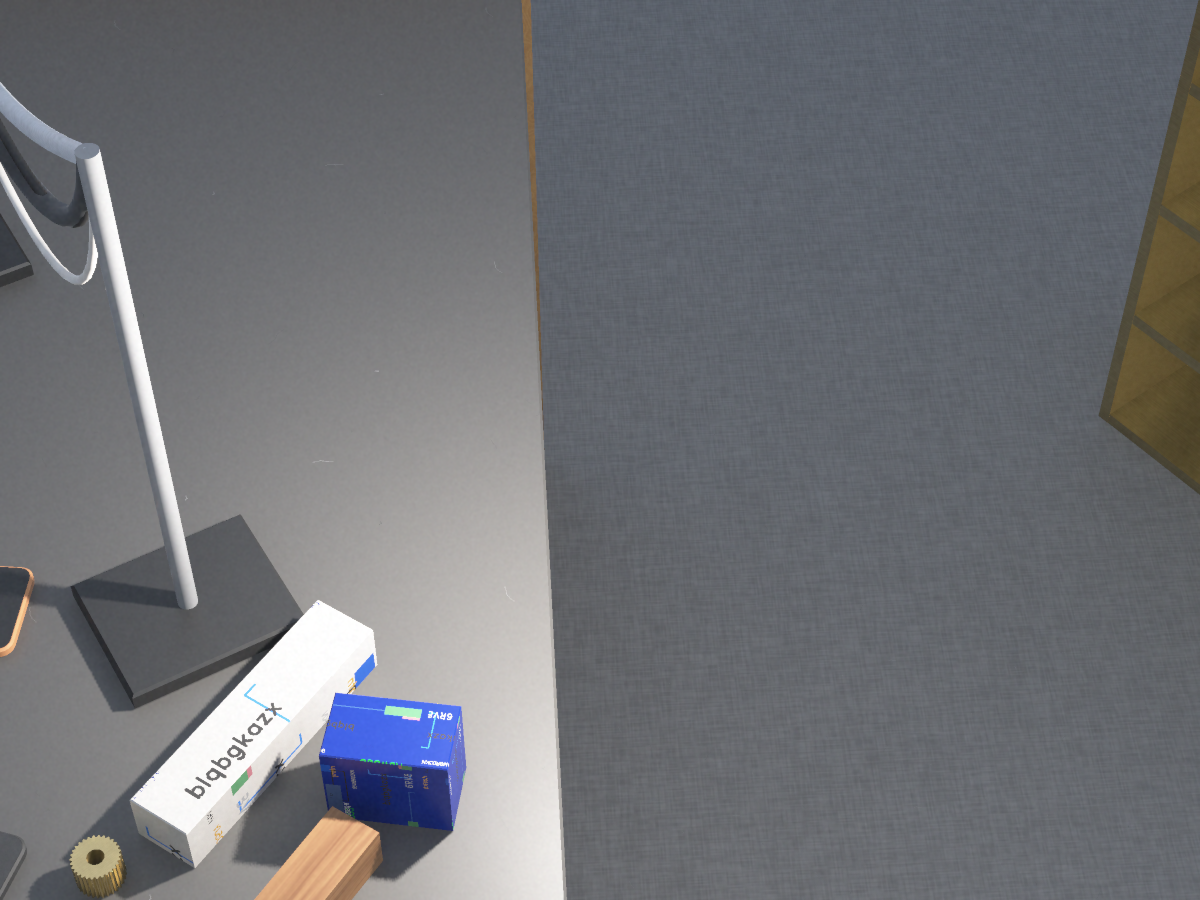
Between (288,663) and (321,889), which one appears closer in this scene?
(321,889)

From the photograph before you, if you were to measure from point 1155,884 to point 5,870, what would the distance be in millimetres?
1310

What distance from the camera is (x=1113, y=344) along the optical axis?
2803 millimetres

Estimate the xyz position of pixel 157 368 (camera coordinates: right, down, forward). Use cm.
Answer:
(-33.1, -6.1, 168.5)

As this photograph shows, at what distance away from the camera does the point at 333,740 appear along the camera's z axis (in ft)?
4.523

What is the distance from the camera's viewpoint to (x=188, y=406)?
1660 mm

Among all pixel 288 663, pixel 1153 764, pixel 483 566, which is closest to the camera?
pixel 288 663

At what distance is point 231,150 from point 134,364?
1.801ft

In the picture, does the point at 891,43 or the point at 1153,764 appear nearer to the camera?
the point at 1153,764

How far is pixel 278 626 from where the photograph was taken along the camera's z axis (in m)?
1.505

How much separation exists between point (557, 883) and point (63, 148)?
0.531 meters

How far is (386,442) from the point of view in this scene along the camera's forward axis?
1635mm

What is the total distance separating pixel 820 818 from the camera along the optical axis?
234.4 centimetres

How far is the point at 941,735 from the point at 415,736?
1145 millimetres

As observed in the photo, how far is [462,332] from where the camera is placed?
5.611ft

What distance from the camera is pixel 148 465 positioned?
1.408 metres

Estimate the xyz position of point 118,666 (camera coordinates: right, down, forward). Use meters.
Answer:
(-0.317, 0.143, 1.483)
